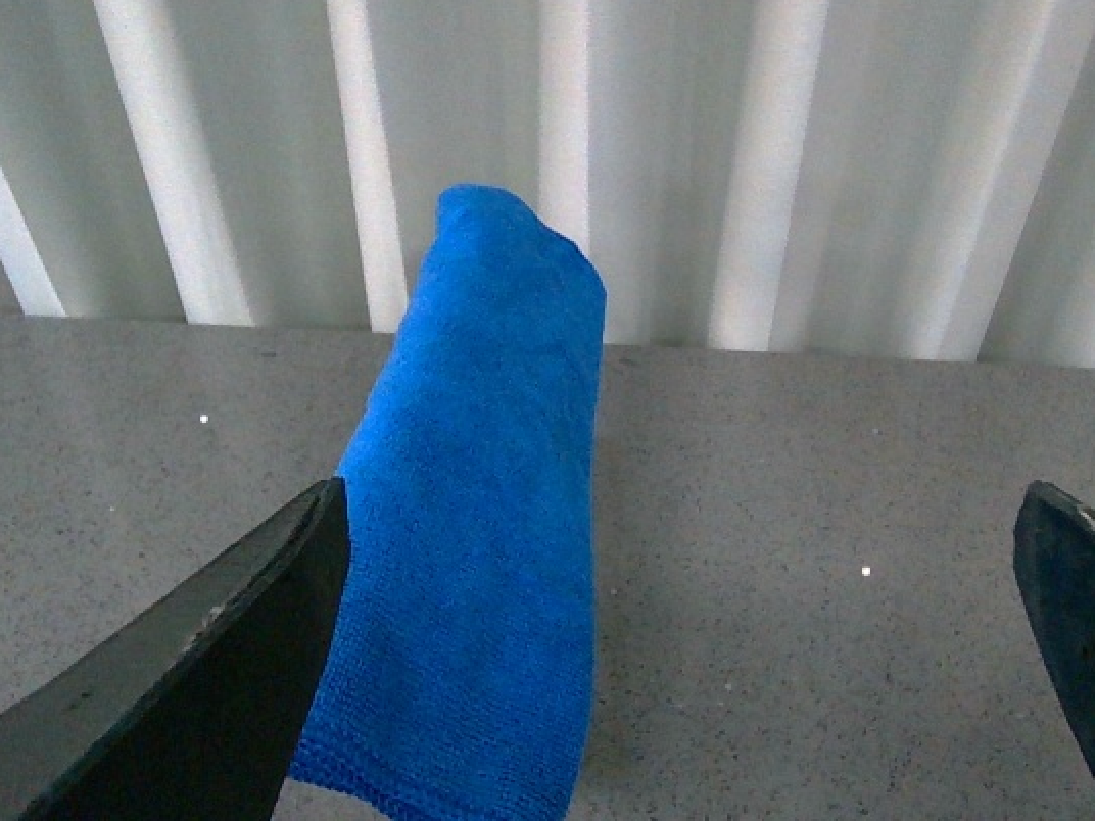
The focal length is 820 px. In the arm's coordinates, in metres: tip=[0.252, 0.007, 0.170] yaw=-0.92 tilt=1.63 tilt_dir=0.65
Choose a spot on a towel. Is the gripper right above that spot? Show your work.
Towel: at (452, 699)
Where the gripper would land: below the image
Offset right in the image ≈ -0.049 m
Offset up in the image ≈ 0.090 m
Image right, in the arm's axes = (cos(yaw), sin(yaw)) = (cos(-0.92), sin(-0.92)) = (0.606, -0.796)
Image up, in the arm's axes = (-sin(yaw), cos(yaw)) = (0.796, 0.606)
Move = offset right × image right + offset up × image up = -0.049 × (0.606, -0.796) + 0.090 × (0.796, 0.606) = (0.042, 0.094) m
New position = tip + move = (0.252, 0.007) + (0.042, 0.094) = (0.294, 0.101) m
Length of the move = √(0.042² + 0.094²) = 0.103 m
Lined up (within 0.02 m)? 0.103 ≥ 0.02, so no
